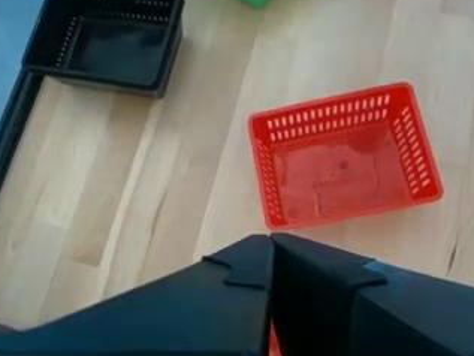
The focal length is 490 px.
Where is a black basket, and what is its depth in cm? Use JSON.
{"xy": [105, 41], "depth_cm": 56.9}
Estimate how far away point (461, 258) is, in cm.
45.9
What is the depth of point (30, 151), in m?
0.557
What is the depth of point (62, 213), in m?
0.531
